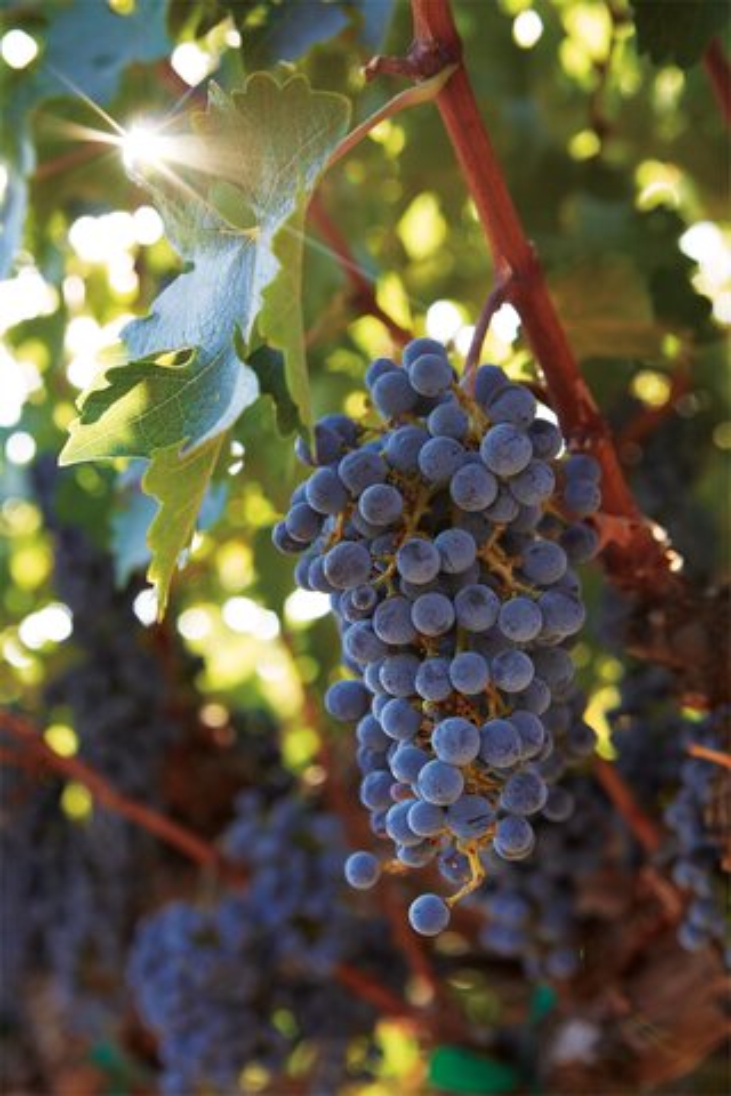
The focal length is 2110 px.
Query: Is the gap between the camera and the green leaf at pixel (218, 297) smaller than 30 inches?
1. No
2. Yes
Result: 2
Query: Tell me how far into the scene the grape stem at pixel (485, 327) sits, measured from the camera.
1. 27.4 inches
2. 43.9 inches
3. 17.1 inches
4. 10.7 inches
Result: 3
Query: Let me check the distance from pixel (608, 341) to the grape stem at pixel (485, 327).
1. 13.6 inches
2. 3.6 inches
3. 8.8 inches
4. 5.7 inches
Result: 3
